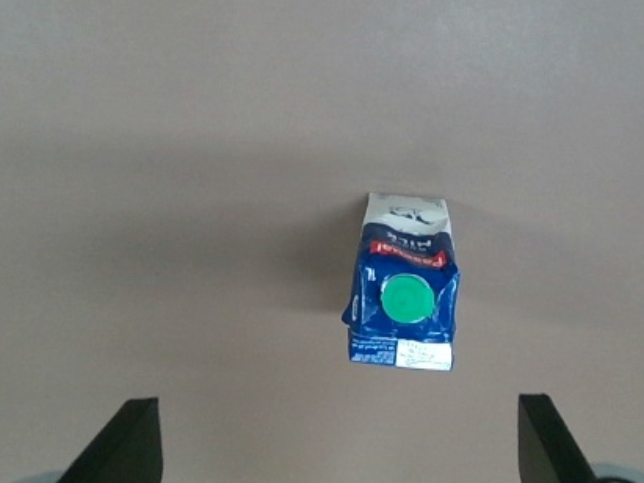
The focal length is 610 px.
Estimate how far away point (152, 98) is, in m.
0.582
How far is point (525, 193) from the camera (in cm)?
59.4
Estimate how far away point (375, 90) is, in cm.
57.9
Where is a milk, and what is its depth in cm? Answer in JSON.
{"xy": [405, 300], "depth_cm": 39.9}
